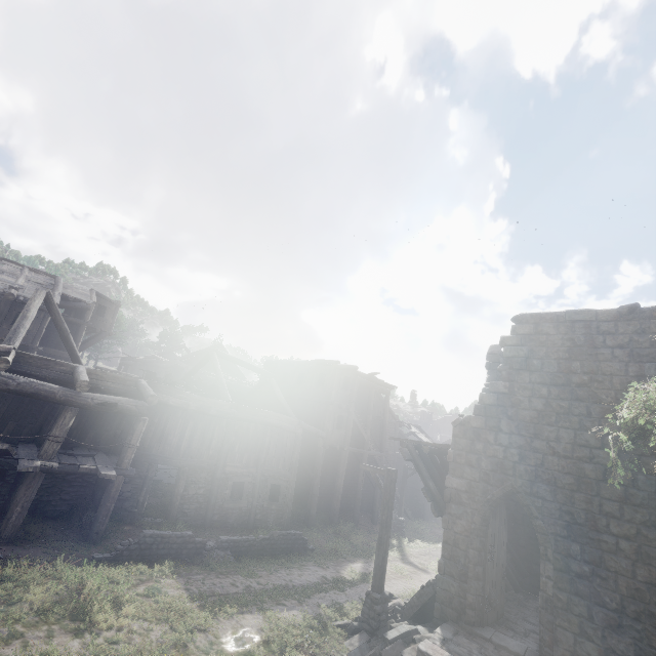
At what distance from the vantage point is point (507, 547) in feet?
44.5

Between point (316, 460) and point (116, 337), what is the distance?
3788cm

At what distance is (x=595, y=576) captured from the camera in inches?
328

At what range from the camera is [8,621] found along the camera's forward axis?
660 cm

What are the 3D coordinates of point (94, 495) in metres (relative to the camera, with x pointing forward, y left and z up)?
(12.86, 9.14, -6.57)

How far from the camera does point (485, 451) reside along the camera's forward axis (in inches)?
424

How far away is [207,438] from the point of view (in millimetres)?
16234

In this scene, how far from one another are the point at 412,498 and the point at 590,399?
86.0 ft

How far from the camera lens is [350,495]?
26.5 metres

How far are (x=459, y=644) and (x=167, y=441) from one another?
42.3 feet

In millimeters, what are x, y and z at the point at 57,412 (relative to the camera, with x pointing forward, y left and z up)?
(12297, 10126, -3170)

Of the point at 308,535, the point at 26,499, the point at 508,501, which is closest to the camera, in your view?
the point at 26,499

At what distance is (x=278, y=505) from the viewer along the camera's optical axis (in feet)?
60.6

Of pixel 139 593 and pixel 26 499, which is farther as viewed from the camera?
pixel 26 499

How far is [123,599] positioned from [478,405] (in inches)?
449

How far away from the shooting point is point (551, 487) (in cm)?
943

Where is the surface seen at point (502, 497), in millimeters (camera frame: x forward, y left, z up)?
(10148, -5407, -5249)

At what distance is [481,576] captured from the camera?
988cm

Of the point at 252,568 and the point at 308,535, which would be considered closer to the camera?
the point at 252,568

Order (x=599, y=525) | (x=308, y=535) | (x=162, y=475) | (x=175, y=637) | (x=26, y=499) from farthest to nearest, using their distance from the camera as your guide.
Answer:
(x=162, y=475), (x=308, y=535), (x=26, y=499), (x=599, y=525), (x=175, y=637)

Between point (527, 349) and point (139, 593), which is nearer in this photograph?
point (139, 593)

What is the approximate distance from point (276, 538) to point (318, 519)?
28.2 feet

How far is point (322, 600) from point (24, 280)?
28.2 meters
